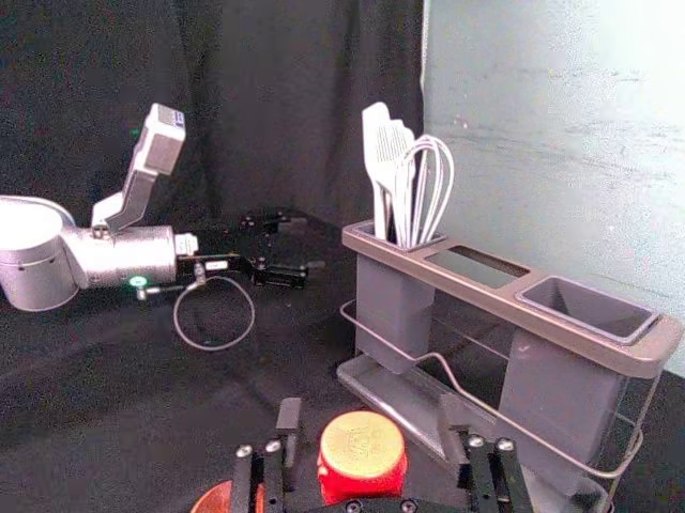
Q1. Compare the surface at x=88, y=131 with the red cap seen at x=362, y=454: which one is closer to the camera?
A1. The red cap seen at x=362, y=454.

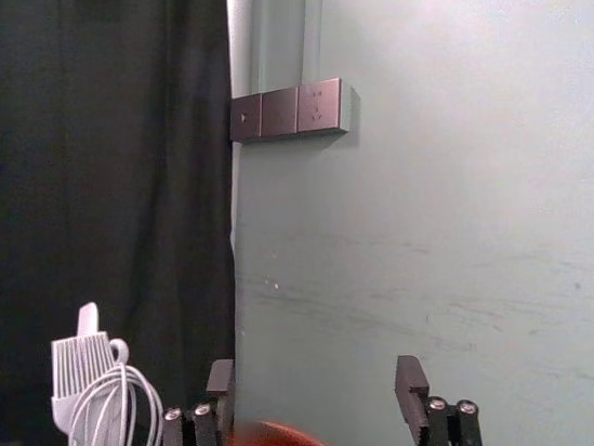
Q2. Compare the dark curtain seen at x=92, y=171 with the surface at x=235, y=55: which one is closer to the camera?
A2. The dark curtain seen at x=92, y=171.

